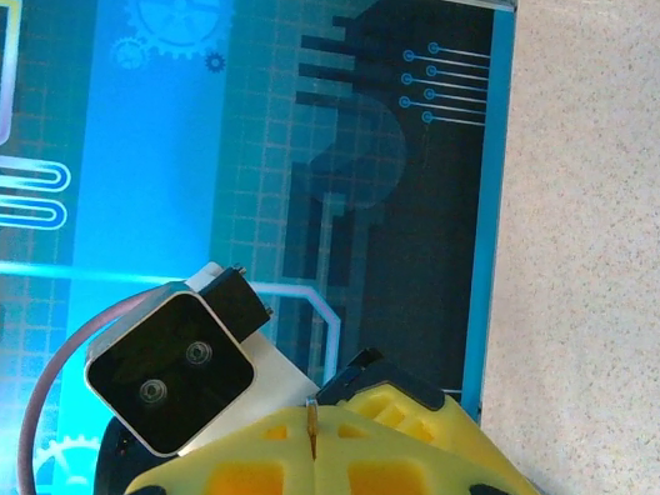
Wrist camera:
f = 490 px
Is point <265, 494> or point <595, 144> the nearer one?
=> Point <265, 494>.
Please tell me the depth of point <275, 25> as seen from the camera. I need it in cm.
=> 74.0 cm.
In terms of distance from the camera, does point <363, 268> exceed point <564, 306>? (yes/no)
=> Yes.
quick q: point <608, 191> under 30 cm from the cam? (yes/no)
=> No.
Estimate the distance between the camera and point <565, 440>. I need it in cm.
=> 53.0 cm.
